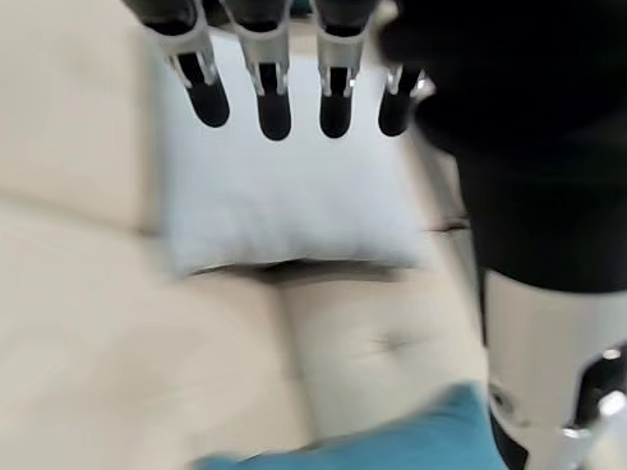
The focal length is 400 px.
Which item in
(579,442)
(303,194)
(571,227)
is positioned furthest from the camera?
(303,194)

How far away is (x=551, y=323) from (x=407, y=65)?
67 mm

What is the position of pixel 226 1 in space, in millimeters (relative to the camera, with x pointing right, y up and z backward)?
(-19, 51, -94)

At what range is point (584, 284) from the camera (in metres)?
0.08

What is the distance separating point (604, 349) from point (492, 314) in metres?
0.03

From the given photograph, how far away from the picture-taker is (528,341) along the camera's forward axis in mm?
100

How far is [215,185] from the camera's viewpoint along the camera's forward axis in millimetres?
547

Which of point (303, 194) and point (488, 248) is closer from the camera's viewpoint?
point (488, 248)

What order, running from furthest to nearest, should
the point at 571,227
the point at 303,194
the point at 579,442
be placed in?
the point at 303,194, the point at 579,442, the point at 571,227

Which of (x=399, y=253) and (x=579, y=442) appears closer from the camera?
(x=579, y=442)

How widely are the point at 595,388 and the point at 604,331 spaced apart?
42 mm

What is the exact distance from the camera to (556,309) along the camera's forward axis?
0.292ft

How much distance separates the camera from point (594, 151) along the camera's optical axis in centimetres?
6.2

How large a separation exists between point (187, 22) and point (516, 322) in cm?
11.9

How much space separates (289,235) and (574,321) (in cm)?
48.1

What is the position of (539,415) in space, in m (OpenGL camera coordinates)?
(0.081, -0.065, -0.138)

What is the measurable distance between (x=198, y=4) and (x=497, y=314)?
0.361 feet

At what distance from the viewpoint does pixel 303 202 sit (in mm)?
589

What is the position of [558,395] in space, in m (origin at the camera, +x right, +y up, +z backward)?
(0.080, -0.053, -0.127)

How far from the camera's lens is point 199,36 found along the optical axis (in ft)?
0.42

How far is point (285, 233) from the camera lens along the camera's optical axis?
0.56m

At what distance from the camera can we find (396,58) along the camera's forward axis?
7.3cm
